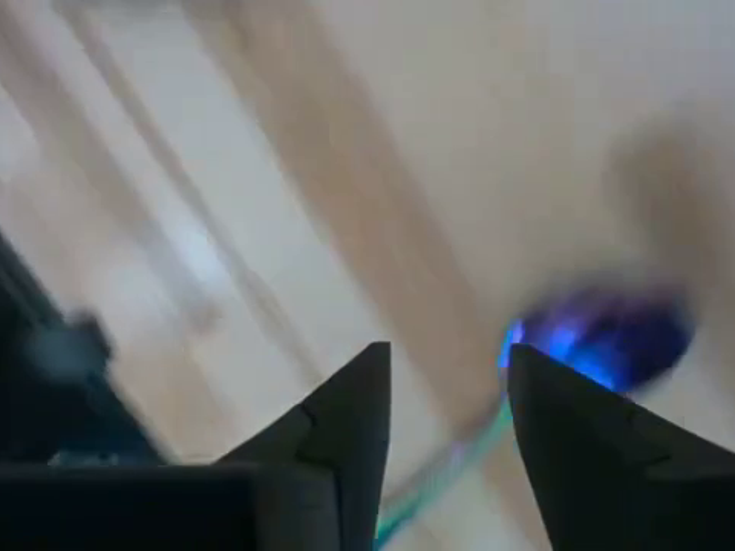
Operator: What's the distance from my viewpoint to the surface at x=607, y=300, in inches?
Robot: That's 4.6 in.
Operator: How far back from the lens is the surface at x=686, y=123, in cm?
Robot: I'd estimate 9.9 cm.
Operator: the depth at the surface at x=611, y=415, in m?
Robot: Approximately 0.069 m.
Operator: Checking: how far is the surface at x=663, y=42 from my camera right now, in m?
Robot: I'd say 0.096 m.
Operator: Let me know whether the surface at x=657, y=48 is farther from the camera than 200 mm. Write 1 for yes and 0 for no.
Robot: 0
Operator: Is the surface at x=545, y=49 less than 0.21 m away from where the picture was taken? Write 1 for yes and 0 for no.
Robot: 1
